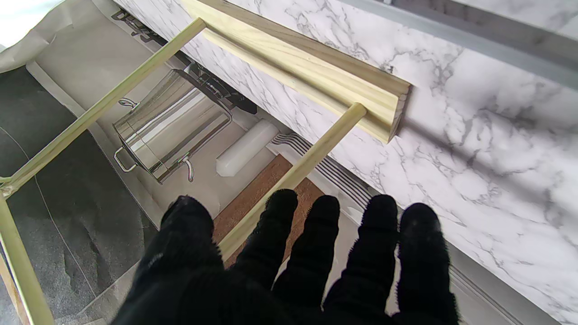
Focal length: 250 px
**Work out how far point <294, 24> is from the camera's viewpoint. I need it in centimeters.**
22.9 cm

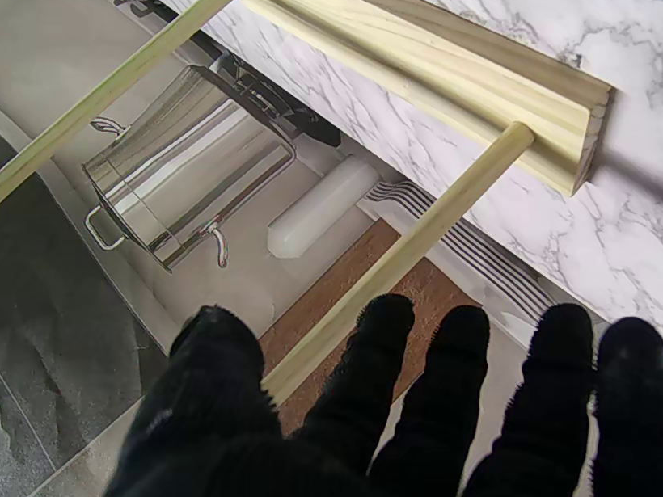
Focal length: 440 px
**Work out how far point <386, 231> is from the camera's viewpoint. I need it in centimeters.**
52.7 cm

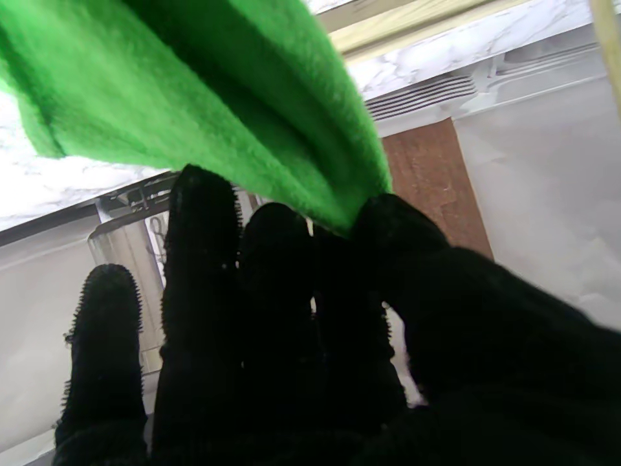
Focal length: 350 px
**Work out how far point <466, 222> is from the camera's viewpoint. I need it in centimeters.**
55.9 cm

